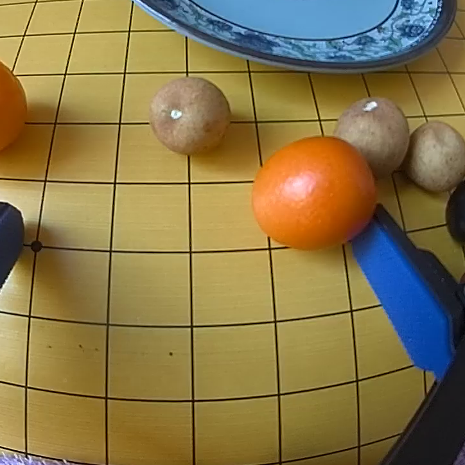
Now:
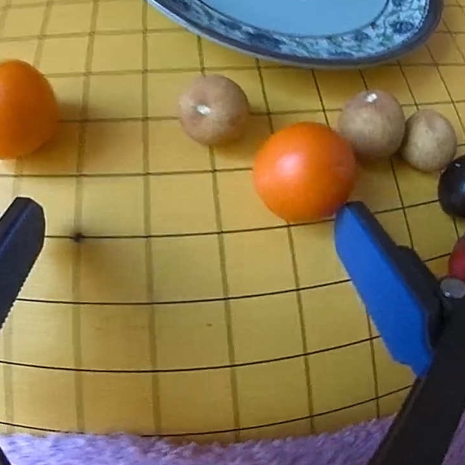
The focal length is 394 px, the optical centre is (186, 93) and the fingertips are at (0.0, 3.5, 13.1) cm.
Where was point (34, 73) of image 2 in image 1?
[2, 70]
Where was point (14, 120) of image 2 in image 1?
out of view
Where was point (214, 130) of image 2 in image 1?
[188, 137]
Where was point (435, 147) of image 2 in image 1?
[444, 163]
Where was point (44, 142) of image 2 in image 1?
[10, 143]
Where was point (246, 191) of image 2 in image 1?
[222, 206]
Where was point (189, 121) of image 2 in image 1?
[160, 127]
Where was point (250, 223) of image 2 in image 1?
[224, 244]
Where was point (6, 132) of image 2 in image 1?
out of view
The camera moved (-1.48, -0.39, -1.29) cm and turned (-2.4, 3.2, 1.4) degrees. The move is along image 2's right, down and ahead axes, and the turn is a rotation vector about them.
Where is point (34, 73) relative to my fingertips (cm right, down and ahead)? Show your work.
In image 1: (2, 70)
Lens distortion: too large to triangulate
Depth by eye: about 12.5 cm
Right of the camera: about -5.1 cm
Down from the camera: about -0.7 cm
Offset = (right, down, depth) - fingertips = (-5.1, -0.7, 12.5) - (0.0, 3.5, 13.1) = (-5.1, -4.2, -0.6) cm
Would closing now pinch that exact spot? no
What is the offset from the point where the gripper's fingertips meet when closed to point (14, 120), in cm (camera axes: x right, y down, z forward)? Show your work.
In image 1: out of view, so can't triangulate
Depth by eye: about 11.6 cm
Right of the camera: about -5.5 cm
Down from the camera: about 0.9 cm
Offset = (right, down, depth) - fingertips = (-5.5, 0.9, 11.6) - (0.0, 3.5, 13.1) = (-5.5, -2.6, -1.5) cm
Would closing now pinch that exact spot? no
